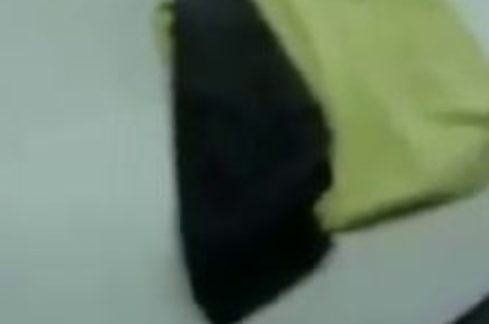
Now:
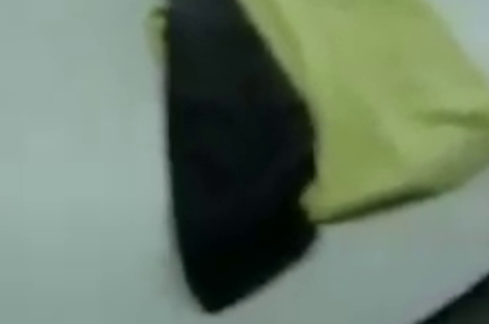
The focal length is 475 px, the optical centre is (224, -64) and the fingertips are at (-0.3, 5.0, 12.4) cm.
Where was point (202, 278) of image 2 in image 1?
[208, 291]
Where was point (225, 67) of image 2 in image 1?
[236, 64]
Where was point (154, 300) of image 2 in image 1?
[159, 311]
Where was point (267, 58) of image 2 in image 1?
[280, 56]
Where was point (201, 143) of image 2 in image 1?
[210, 147]
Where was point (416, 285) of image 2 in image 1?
[431, 295]
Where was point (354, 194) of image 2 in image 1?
[368, 200]
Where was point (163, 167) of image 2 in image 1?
[169, 171]
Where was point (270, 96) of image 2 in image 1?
[284, 97]
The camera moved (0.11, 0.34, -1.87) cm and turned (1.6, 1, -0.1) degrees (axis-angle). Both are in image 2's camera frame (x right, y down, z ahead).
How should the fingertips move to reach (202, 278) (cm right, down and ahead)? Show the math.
Same point in image 1: (208, 291)
Lens distortion: too large to triangulate
Depth by eye ~ 21.5 cm
Right of the camera ~ -1.2 cm
Down from the camera ~ 19.2 cm
From the fingertips = (right, down, depth) - fingertips = (-1.2, 19.2, 21.5) - (-0.3, 5.0, 12.4) = (-0.9, 14.2, 9.1) cm
Between the fingers? no
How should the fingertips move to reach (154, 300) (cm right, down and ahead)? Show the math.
Same point in image 1: (159, 311)
Lens distortion: too large to triangulate
Depth by eye ~ 20.7 cm
Right of the camera ~ -3.9 cm
Down from the camera ~ 20.6 cm
From the fingertips = (right, down, depth) - fingertips = (-3.9, 20.6, 20.7) - (-0.3, 5.0, 12.4) = (-3.6, 15.6, 8.3) cm
Between the fingers? no
